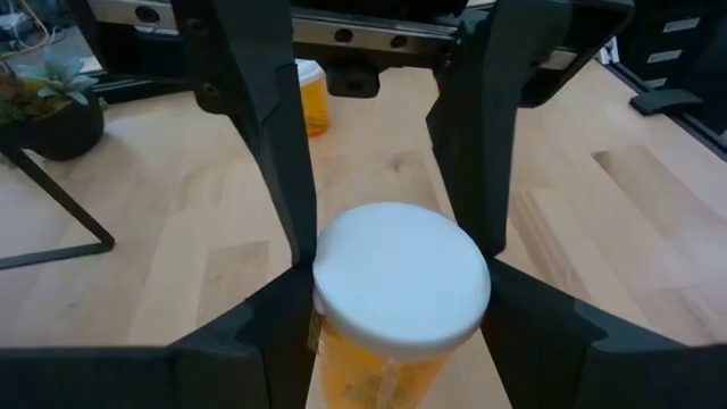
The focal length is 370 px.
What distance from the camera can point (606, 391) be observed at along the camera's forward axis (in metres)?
0.054

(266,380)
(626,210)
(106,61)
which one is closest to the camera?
(266,380)

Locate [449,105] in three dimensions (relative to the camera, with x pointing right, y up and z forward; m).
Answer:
(0.029, 0.036, 0.129)

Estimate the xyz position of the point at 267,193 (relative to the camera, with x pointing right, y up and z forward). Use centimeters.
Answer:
(-8.9, 1.3, 33.2)

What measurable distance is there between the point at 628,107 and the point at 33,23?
14.524 ft

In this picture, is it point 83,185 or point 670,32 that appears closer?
point 83,185

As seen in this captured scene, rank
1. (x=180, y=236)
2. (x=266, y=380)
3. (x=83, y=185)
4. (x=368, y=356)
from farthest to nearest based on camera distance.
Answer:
(x=83, y=185)
(x=180, y=236)
(x=368, y=356)
(x=266, y=380)

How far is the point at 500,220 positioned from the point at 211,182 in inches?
12.18

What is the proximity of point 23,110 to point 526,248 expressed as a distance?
0.467 m

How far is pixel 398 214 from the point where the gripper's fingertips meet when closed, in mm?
18

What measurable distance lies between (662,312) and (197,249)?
0.324 m

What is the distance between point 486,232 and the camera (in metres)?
0.105

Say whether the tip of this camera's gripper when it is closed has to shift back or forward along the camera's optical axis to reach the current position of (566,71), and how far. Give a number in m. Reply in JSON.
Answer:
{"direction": "forward", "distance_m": 0.046}

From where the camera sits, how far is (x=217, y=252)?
0.291m

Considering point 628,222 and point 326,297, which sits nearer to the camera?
point 326,297

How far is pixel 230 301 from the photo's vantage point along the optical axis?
0.848 feet

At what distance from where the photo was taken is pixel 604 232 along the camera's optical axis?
0.855 feet

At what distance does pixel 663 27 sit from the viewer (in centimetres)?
49.0

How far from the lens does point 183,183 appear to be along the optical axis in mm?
355

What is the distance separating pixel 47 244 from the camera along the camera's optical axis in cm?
31.9

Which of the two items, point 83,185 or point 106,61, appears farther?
point 83,185

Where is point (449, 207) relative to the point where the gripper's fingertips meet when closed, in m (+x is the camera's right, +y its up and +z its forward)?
(0.056, 0.020, 0.186)

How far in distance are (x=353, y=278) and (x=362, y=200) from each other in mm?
222

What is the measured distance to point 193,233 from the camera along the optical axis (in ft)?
1.009

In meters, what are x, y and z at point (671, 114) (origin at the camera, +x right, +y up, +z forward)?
(0.286, 0.088, 0.341)

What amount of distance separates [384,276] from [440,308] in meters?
0.015

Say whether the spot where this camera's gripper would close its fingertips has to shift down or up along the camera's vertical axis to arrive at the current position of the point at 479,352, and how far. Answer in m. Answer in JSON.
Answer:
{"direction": "down", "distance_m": 0.065}
